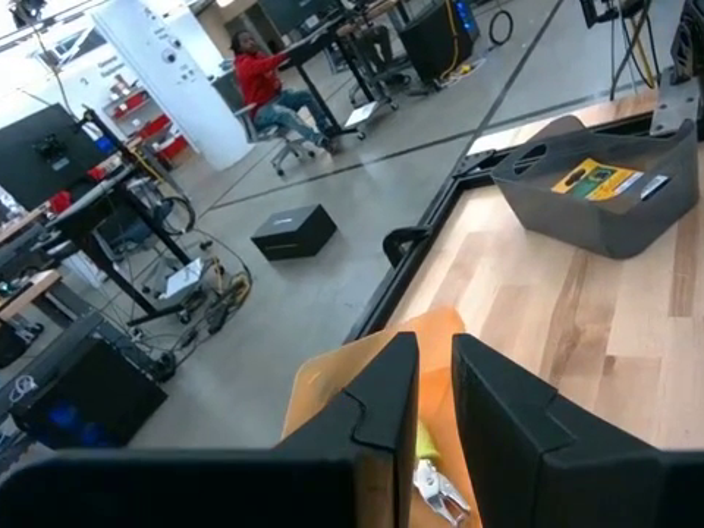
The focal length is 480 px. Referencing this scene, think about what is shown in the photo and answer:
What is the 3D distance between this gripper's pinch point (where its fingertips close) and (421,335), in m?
0.37

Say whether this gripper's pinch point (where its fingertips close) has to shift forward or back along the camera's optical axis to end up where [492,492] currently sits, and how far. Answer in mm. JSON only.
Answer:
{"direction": "back", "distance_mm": 33}

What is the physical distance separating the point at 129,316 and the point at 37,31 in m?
3.43

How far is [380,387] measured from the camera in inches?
3.00

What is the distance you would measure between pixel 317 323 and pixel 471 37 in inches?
128.57

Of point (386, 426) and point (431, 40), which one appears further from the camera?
point (431, 40)

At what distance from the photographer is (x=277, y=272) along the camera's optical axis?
10.189 ft

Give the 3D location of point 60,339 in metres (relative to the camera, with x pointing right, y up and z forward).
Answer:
(-1.529, -0.399, 2.611)

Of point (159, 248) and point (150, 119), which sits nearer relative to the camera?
point (159, 248)

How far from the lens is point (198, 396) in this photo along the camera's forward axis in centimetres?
245.8

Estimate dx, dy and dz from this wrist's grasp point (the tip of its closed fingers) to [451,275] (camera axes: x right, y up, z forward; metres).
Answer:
(0.109, 0.006, 0.497)

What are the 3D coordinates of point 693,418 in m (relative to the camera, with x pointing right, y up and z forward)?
(0.240, -0.109, 0.312)

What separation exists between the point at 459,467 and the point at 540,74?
3.48 m

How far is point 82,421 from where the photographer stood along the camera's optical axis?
93.21 inches

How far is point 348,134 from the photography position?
4.61 meters

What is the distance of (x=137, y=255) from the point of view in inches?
151.25

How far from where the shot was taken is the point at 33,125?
2802 mm

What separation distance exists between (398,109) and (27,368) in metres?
3.49

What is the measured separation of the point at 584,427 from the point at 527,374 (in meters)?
0.02

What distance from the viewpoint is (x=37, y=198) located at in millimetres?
2757

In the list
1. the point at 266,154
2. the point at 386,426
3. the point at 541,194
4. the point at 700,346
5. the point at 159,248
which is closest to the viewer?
the point at 386,426

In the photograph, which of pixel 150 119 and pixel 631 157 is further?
pixel 150 119

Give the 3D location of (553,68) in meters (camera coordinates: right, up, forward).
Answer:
(1.416, 1.376, 3.224)

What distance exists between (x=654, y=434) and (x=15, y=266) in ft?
11.64

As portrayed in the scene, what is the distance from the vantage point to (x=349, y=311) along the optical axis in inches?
89.48

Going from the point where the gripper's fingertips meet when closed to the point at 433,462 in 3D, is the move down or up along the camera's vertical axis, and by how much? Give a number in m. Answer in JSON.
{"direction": "down", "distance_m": 0.147}

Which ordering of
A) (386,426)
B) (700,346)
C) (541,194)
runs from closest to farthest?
1. (386,426)
2. (700,346)
3. (541,194)
